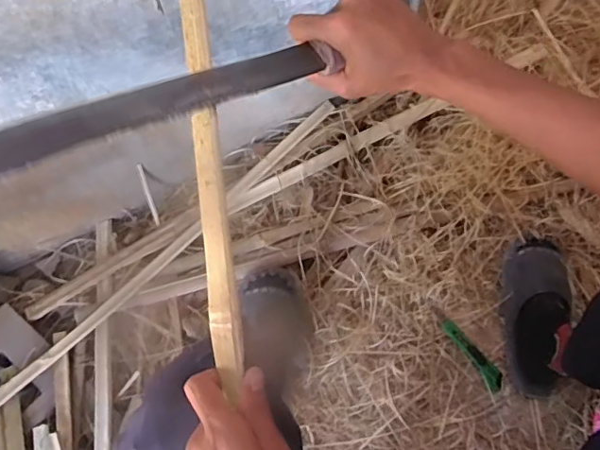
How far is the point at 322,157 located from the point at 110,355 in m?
0.554

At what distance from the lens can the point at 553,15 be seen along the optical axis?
1054mm

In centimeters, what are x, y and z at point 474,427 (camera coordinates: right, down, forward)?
(29.8, 34.5, 89.2)

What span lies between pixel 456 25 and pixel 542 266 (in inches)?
20.70

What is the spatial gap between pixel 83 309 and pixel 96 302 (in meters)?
0.027

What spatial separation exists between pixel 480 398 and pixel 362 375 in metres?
0.208

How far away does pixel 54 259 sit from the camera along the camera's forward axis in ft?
3.630

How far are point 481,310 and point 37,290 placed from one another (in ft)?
2.821

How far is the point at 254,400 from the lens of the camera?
15.08 inches

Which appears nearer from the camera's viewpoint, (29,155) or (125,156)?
(29,155)

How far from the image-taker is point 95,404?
3.188ft

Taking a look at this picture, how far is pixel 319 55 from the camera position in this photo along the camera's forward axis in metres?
0.452

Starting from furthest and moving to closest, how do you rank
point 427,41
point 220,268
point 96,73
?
1. point 96,73
2. point 427,41
3. point 220,268

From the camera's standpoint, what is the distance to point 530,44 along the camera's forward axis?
1020 millimetres

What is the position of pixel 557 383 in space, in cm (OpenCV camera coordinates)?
(45.2, 27.7, 90.7)

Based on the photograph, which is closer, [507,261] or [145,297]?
[507,261]

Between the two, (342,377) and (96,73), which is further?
(342,377)

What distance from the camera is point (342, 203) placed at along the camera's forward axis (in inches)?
40.43

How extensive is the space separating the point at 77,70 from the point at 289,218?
433 millimetres

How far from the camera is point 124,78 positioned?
2.633 ft

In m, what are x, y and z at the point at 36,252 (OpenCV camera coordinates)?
(-0.521, 0.055, 1.097)

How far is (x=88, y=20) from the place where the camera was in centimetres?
69.7

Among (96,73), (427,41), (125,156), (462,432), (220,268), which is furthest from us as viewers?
(125,156)
